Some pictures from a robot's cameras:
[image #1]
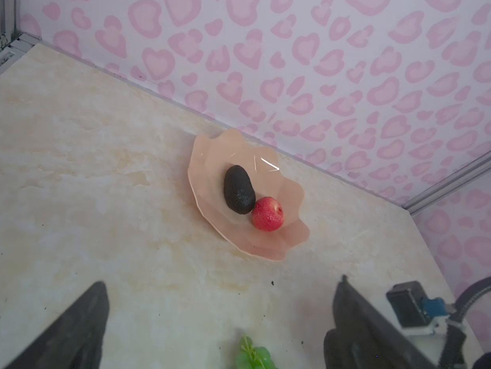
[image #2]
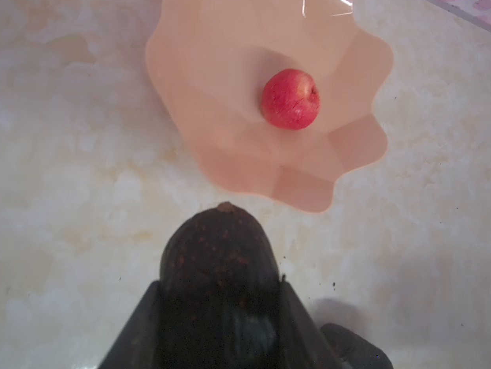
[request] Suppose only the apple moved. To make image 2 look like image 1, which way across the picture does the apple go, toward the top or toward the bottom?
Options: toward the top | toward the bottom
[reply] toward the bottom
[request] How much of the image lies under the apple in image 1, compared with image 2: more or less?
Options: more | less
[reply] less
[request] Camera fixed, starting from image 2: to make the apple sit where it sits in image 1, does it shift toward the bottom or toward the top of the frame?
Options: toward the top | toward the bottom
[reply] toward the bottom
